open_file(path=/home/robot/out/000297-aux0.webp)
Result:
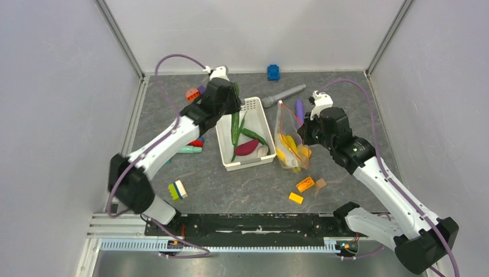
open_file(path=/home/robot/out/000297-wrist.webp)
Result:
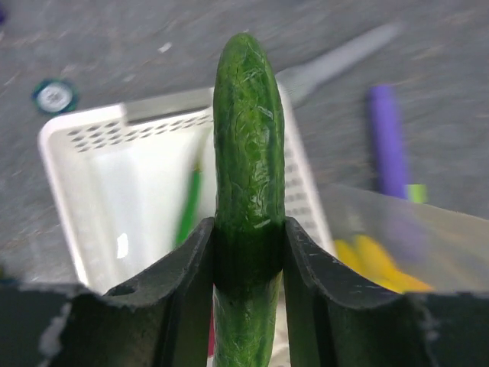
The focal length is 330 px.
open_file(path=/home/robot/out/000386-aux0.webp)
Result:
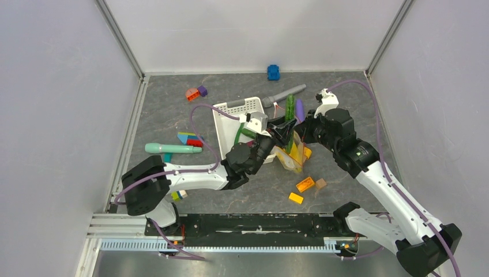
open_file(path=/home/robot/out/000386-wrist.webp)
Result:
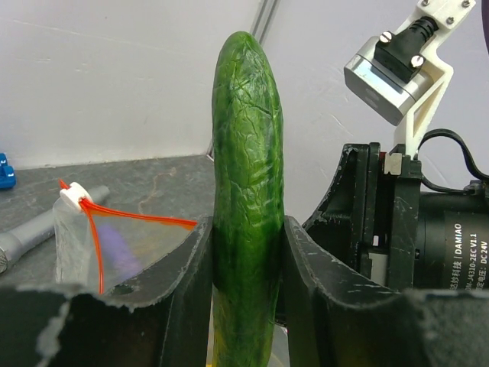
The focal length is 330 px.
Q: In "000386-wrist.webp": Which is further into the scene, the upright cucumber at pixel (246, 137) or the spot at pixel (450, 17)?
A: Looks like the spot at pixel (450, 17).
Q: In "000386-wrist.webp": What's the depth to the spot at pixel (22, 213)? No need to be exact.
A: Depth: 50 cm.
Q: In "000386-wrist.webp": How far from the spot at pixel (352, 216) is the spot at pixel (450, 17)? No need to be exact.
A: The distance is about 10 cm.
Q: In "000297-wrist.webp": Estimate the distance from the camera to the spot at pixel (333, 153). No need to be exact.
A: 42 cm.
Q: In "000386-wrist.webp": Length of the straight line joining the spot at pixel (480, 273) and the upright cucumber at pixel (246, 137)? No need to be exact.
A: Best guess: 12 cm.
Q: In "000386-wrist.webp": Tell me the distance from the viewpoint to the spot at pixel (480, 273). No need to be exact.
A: It's 14 cm away.
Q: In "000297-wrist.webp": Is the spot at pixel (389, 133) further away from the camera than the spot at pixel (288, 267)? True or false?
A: true
